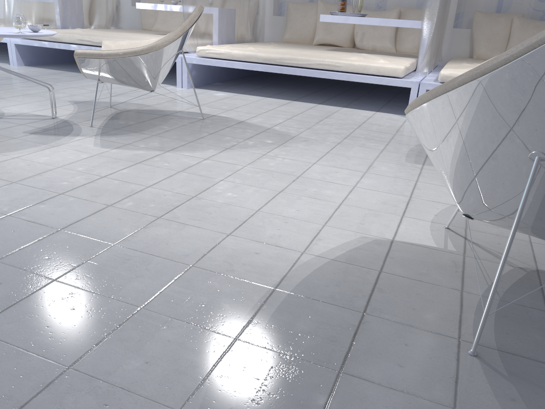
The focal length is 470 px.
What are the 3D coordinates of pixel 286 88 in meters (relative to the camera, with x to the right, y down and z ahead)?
(0.15, -1.24, 5.05)

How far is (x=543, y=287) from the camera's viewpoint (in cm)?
146

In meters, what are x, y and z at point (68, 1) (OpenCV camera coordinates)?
(-2.55, -2.54, 5.92)

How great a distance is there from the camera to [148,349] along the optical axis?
42.8 inches

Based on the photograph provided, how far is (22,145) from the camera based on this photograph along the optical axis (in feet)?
8.26

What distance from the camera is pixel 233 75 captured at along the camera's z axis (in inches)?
214

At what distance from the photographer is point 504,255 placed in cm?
111

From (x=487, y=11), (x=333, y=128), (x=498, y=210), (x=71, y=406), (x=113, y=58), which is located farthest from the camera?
(x=487, y=11)

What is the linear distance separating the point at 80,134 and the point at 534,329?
250cm

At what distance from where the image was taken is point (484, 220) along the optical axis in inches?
53.2

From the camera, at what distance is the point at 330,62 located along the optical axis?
13.1ft

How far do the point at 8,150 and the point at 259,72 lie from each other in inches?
162

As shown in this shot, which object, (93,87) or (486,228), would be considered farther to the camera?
(93,87)

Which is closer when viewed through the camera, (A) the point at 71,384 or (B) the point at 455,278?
(A) the point at 71,384

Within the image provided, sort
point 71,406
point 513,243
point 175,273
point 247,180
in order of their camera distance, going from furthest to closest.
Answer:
point 247,180, point 513,243, point 175,273, point 71,406

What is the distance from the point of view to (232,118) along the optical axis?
3462 millimetres

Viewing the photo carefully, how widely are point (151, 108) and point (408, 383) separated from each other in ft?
10.0

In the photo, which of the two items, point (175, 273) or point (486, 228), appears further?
point (486, 228)

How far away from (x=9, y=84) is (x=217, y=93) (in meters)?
1.85

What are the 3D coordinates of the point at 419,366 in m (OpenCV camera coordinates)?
(0.34, 0.37, 1.09)

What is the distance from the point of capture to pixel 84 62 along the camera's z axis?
276 cm

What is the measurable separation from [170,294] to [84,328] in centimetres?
24

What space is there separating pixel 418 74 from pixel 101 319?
10.7 feet
